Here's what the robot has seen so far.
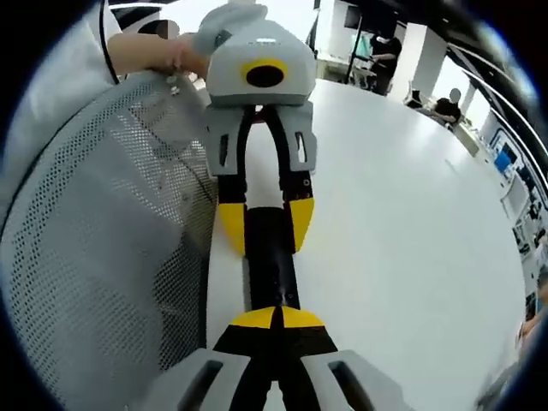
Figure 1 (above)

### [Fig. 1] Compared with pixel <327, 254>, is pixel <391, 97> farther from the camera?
Yep.

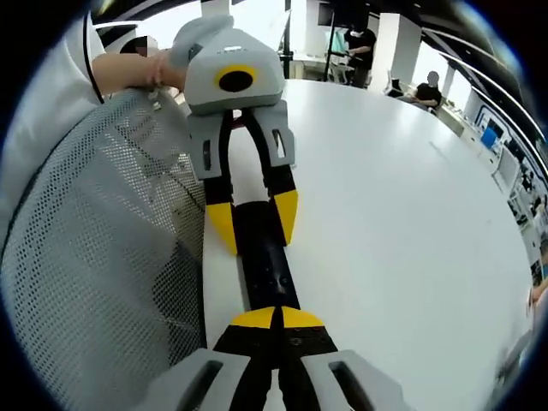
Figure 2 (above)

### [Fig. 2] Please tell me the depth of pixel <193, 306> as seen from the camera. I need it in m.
Looks like 0.147 metres.

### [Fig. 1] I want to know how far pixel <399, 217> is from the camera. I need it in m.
Close to 0.197 metres.

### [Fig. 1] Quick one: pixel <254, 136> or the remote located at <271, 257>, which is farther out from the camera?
My answer is pixel <254, 136>.

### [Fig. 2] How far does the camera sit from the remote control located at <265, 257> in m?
Close to 0.151 metres.

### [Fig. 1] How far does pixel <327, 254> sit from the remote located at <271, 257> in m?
My estimate is 0.057 metres.

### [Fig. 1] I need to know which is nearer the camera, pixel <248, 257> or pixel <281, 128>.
pixel <281, 128>

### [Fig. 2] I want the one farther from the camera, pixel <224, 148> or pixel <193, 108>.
Probably pixel <224, 148>.

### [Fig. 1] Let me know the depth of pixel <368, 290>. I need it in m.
Depth: 0.148 metres.

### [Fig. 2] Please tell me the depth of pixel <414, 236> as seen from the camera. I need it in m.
I'd say 0.177 metres.

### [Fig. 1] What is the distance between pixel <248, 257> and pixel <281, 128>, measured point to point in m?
It's about 0.112 metres.

